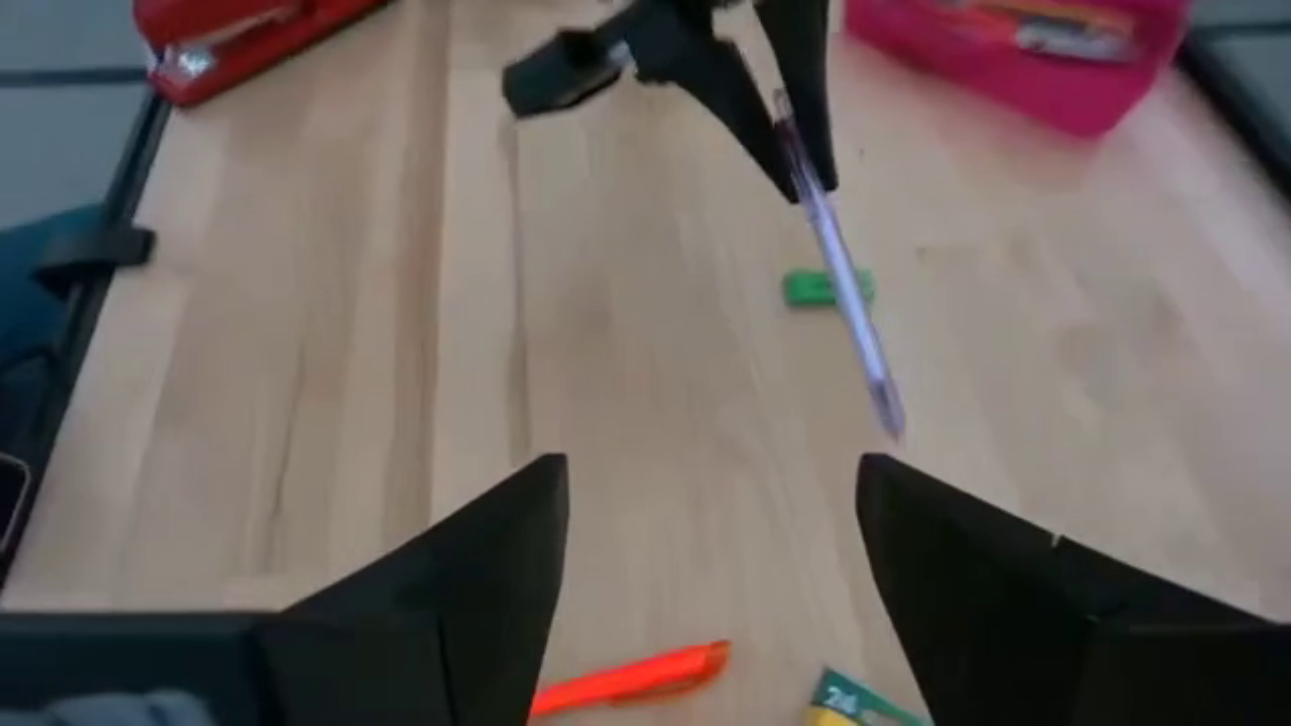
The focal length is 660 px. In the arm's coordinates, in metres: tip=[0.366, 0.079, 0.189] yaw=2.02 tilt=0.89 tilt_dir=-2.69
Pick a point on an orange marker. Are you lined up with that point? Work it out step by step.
Orange marker: at (670, 674)
Where the gripper would land if lowered vertically: (675, 644)
Offset right in the picture ≈ -0.003 m
Offset up in the picture ≈ -0.013 m
Picture right, in the arm's axes = (cos(yaw), sin(yaw)) = (cos(2.02), sin(2.02)) = (-0.434, 0.901)
Picture up, in the arm's axes = (-sin(yaw), cos(yaw)) = (-0.901, -0.434)
Move = offset right · picture right + offset up · picture up = -0.003 · (-0.434, 0.901) + (-0.013) · (-0.901, -0.434) = (0.013, 0.003) m
Goal = tip + move = (0.366, 0.079) + (0.013, 0.003) = (0.379, 0.082) m
Length of the move = √(0.013² + 0.003²) = 0.013 m
Lined up (within 0.02 m)? 0.013 < 0.02, so yes
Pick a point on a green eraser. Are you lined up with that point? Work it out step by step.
Green eraser: at (809, 289)
Where the gripper would land if lowered vertically: (675, 644)
Offset right in the picture ≈ 0.079 m
Offset up in the picture ≈ 0.185 m
Picture right, in the arm's axes = (cos(yaw), sin(yaw)) = (cos(2.02), sin(2.02)) = (-0.434, 0.901)
Picture up, in the arm's axes = (-sin(yaw), cos(yaw)) = (-0.901, -0.434)
Move = offset right · picture right + offset up · picture up = 0.079 · (-0.434, 0.901) + 0.185 · (-0.901, -0.434) = (-0.201, -0.009) m
Goal = tip + move = (0.366, 0.079) + (-0.201, -0.009) = (0.165, 0.070) m
Length of the move = √((-0.201)² + (-0.009)²) = 0.201 m
Lined up (within 0.02 m)? 0.201 ≥ 0.02, so no
